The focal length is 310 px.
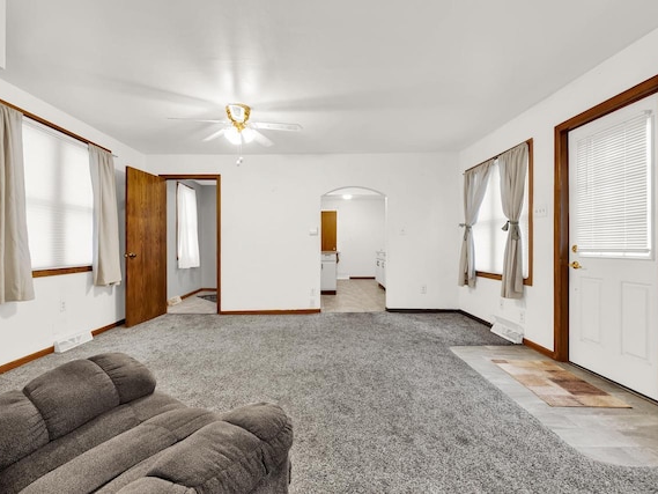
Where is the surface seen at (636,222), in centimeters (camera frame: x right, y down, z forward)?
(226, -18, 238)

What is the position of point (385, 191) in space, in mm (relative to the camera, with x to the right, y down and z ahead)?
(892, -884, 4975)

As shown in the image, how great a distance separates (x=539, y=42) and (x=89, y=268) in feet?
16.0

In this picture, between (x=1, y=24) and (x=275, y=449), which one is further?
(x=1, y=24)

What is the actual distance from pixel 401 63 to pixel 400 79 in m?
0.24

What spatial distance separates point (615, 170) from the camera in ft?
8.37

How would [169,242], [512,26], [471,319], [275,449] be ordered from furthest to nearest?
[169,242], [471,319], [512,26], [275,449]

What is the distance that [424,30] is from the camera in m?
2.10

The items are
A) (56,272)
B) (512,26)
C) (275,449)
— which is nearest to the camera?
(275,449)

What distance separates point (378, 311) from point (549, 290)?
2.45 metres

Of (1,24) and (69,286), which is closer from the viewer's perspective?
(1,24)

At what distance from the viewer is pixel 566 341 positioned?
2973mm

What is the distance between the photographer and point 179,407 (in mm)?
1186

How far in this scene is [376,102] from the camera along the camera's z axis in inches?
123

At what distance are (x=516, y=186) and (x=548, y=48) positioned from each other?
1509 mm

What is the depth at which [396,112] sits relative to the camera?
3.40 metres

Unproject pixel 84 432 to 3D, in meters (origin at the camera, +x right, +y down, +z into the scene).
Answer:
(-0.82, 0.62, 1.00)

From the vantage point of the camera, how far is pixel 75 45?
6.99 ft

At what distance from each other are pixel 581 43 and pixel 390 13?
1455 mm

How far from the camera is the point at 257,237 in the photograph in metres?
4.87

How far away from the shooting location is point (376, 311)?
508 cm

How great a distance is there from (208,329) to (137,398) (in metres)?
2.87
